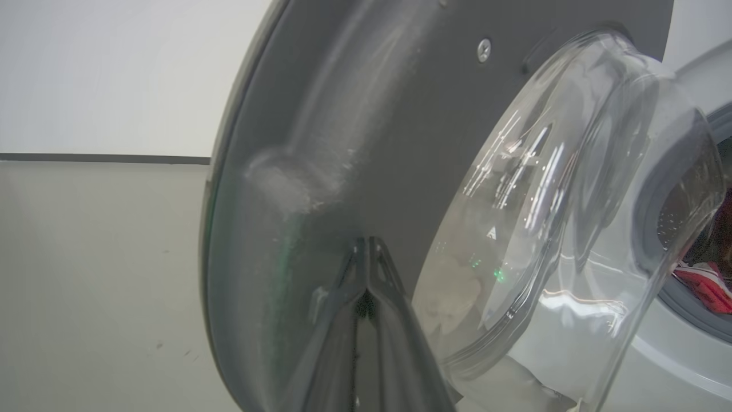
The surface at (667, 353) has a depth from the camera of 40 cm.
